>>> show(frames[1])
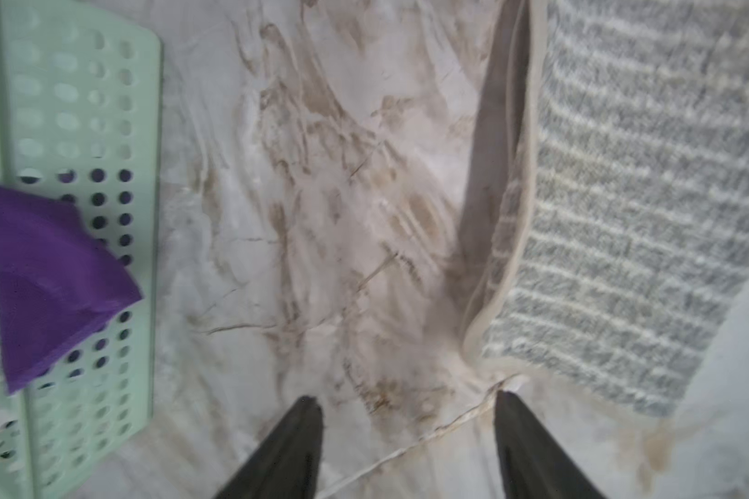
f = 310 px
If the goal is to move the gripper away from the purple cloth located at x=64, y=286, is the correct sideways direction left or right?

right

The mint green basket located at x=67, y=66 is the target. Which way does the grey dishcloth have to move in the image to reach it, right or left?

left

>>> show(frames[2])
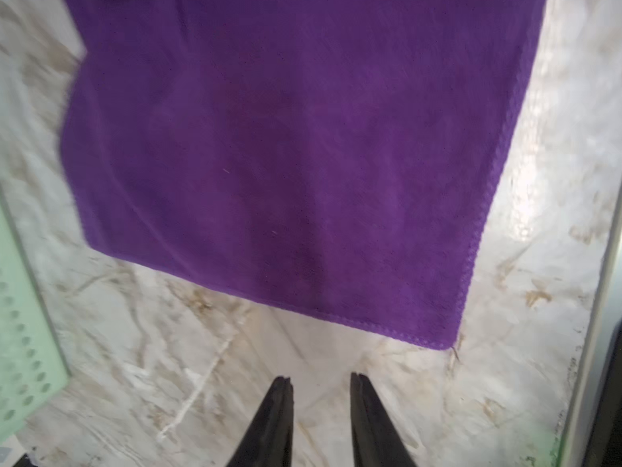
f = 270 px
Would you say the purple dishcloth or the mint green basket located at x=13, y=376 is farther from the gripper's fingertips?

mint green basket

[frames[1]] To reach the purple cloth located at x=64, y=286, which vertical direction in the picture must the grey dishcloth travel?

down

